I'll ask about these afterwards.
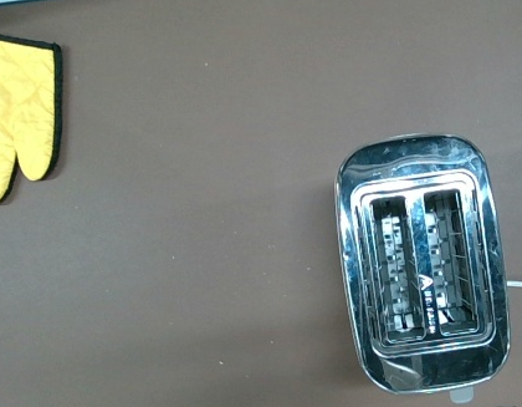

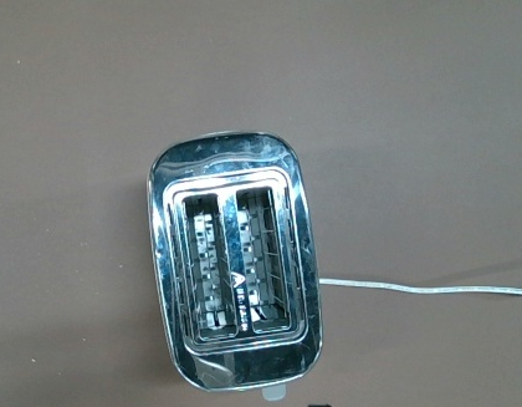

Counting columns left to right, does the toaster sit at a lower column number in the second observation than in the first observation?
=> Yes
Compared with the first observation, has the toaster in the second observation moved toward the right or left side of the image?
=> Left
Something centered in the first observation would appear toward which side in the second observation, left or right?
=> Left
